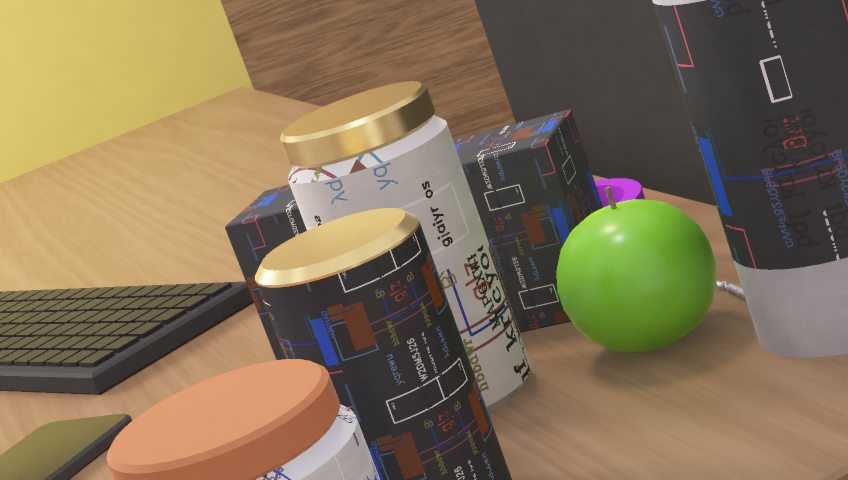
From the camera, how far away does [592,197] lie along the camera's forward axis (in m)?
0.89

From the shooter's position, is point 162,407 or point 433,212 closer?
point 162,407

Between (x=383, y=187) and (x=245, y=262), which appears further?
(x=245, y=262)

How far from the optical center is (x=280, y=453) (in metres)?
0.56

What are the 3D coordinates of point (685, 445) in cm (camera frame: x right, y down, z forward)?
(10.2, 8.0, 68.6)

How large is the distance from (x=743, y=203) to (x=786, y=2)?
0.283 ft

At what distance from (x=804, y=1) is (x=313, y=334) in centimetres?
22.7

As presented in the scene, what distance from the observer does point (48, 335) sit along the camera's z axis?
1137 mm

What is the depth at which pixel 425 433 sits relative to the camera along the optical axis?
0.66 m

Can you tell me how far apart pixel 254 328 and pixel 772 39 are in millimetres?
457

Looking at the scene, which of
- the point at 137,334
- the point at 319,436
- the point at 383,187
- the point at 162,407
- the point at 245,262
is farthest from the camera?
the point at 137,334

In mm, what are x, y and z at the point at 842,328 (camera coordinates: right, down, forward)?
(169, 36, 714)

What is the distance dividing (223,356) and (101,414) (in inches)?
3.03

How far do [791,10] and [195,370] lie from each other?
45.9 centimetres

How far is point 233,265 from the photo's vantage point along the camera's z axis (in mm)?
1218

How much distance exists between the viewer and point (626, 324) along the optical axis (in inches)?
30.17

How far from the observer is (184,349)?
105.9 cm

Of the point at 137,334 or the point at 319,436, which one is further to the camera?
the point at 137,334

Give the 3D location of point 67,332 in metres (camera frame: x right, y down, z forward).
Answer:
(-0.227, 0.059, 1.125)

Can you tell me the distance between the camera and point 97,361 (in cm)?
103.6

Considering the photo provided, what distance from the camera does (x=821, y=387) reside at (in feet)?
2.28

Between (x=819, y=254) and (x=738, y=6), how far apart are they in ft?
0.35

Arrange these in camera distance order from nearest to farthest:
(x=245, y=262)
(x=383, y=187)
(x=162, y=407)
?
(x=162, y=407), (x=383, y=187), (x=245, y=262)
